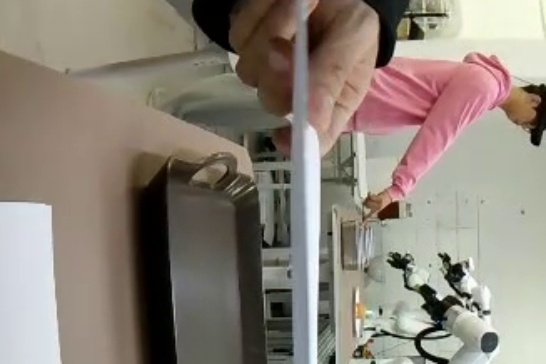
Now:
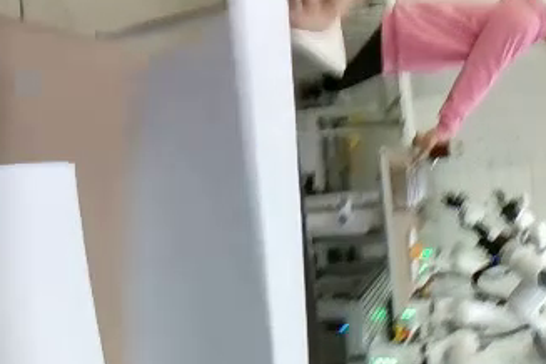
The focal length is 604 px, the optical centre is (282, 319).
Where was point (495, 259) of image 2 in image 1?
[439, 321]
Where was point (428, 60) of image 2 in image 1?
[385, 122]
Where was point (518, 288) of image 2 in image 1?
[460, 350]
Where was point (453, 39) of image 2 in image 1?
[411, 102]
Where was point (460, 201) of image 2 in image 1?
[405, 262]
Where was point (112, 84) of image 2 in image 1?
[91, 129]
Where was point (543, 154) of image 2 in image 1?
[491, 219]
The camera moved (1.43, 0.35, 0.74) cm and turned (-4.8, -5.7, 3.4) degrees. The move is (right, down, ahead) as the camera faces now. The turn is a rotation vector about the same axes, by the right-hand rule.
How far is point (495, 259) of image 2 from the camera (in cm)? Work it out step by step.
Same point in image 1: (439, 321)
Lens distortion: too large to triangulate
Depth by eye ~ 183.8 cm
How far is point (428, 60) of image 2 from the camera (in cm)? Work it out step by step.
Same point in image 1: (385, 122)
Lens distortion: too large to triangulate
Depth by eye ~ 233.4 cm
